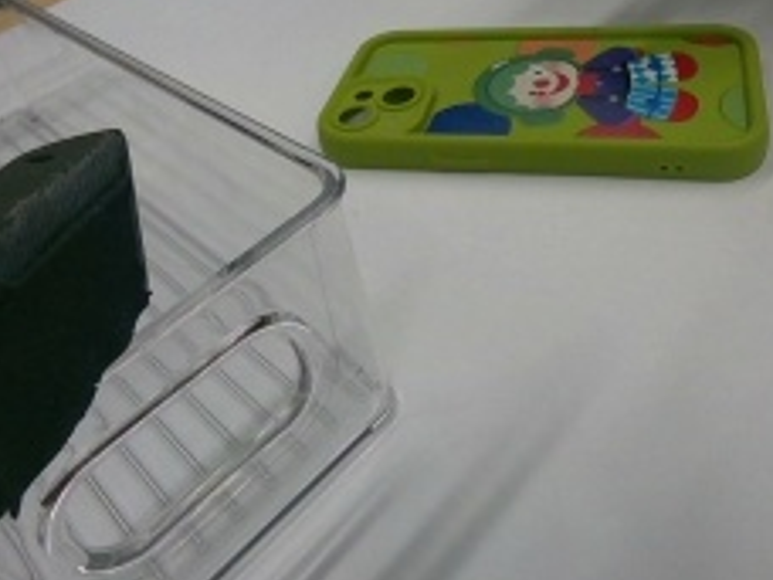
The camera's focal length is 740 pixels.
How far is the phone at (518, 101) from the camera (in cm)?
26.1
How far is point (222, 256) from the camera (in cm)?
23.8
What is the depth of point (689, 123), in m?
0.240
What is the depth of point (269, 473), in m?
0.169
